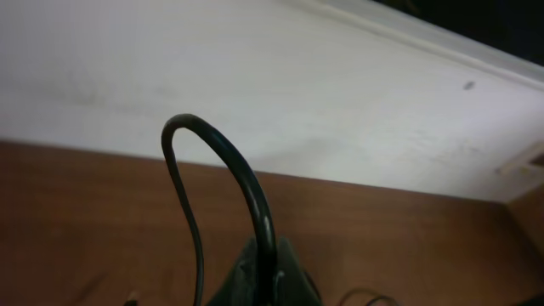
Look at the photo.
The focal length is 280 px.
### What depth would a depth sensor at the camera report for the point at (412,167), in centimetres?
71.4 cm.

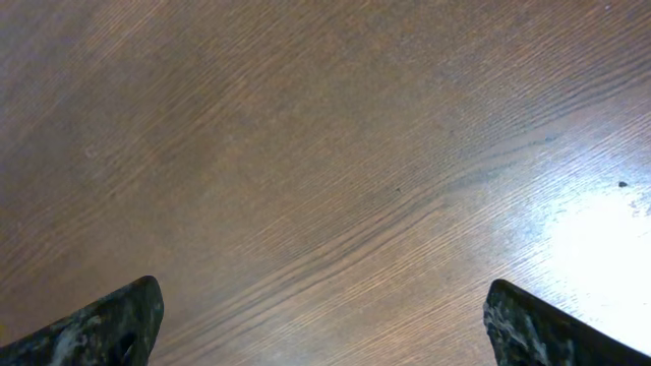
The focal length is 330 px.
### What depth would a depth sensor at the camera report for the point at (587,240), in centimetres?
26.4 cm.

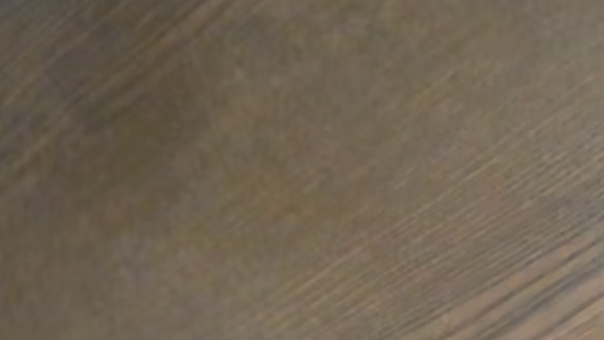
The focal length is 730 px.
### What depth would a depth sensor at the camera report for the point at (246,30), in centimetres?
29.6 cm.

